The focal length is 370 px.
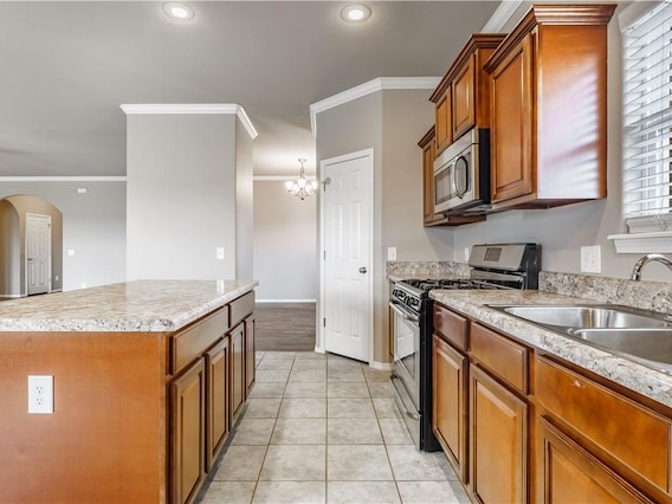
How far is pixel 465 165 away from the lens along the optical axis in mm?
2126

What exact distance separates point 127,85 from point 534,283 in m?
3.90

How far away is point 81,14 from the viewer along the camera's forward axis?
252 centimetres

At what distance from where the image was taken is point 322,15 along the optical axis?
259 centimetres

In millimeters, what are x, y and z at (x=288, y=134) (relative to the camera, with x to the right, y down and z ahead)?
(-663, -1626, 5130)

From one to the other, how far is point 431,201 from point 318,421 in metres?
1.99

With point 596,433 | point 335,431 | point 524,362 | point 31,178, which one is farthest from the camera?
point 31,178

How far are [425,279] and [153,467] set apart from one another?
214 cm

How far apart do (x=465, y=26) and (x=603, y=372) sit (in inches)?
108

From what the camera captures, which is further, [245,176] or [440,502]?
[245,176]

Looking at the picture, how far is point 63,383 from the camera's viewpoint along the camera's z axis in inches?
45.8

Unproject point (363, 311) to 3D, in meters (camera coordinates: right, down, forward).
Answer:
(0.27, 0.59, 3.68)

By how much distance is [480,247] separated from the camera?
2.74 m

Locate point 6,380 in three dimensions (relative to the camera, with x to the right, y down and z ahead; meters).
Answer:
(-1.04, 0.40, 1.15)

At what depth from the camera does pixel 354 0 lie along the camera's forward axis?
2419 millimetres

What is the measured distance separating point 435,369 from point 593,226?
3.29 feet

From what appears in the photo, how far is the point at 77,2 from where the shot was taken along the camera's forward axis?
2405 millimetres

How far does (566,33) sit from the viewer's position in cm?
158

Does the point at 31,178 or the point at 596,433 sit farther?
the point at 31,178

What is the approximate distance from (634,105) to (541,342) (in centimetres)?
113

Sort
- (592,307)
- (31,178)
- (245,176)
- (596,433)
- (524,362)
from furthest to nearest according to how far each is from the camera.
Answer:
(31,178) → (245,176) → (592,307) → (524,362) → (596,433)

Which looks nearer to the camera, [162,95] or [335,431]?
[335,431]

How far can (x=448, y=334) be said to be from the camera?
1790 millimetres
